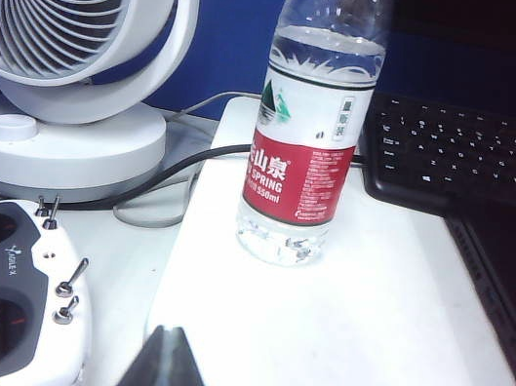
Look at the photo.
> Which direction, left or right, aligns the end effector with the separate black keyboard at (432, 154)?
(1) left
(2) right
2
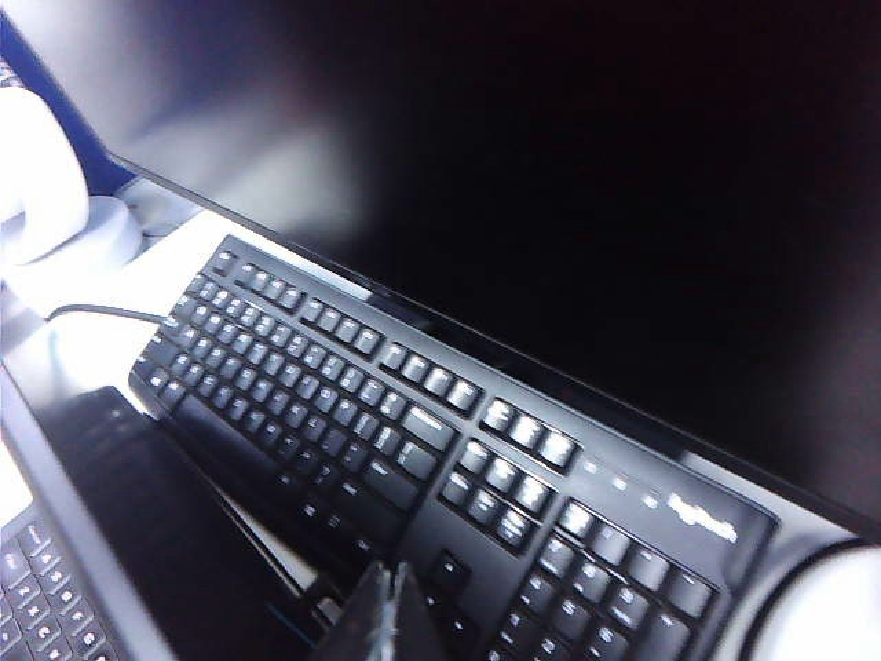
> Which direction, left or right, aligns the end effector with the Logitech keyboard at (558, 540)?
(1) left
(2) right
2
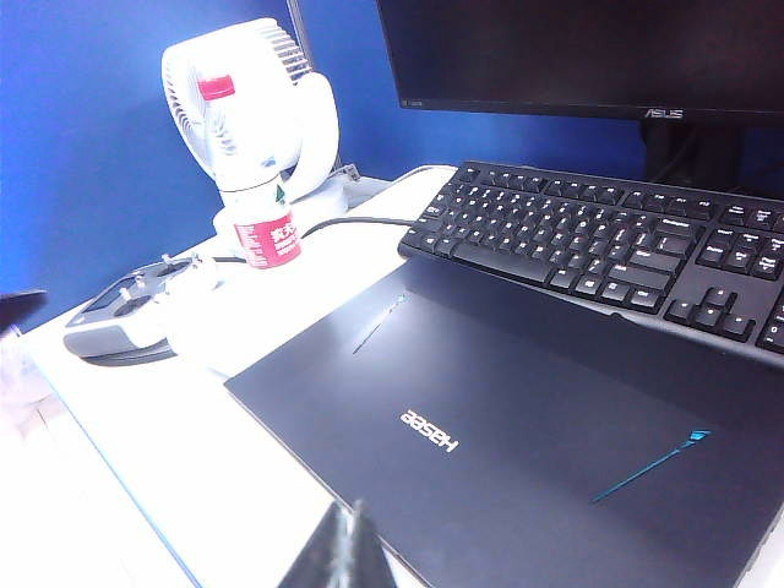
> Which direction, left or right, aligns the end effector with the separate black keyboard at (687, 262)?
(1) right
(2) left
1
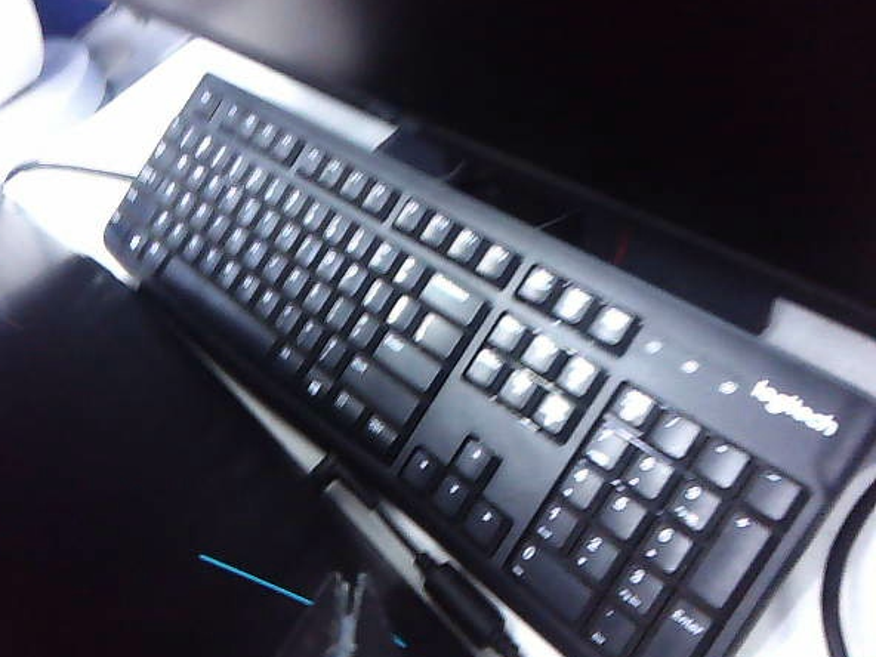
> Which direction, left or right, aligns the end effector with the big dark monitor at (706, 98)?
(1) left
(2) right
2
